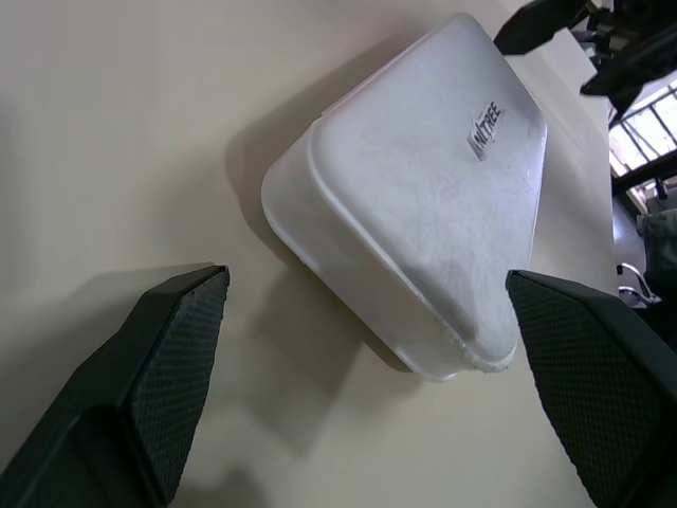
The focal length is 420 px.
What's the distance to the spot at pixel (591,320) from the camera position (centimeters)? 7.0 cm.
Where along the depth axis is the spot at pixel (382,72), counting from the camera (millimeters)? 131 mm.
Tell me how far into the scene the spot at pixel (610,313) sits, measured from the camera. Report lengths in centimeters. 7.0 cm.
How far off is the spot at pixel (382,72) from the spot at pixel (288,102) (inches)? 1.5 in.
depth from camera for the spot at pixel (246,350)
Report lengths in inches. 4.2 in.
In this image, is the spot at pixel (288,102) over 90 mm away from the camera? Yes.
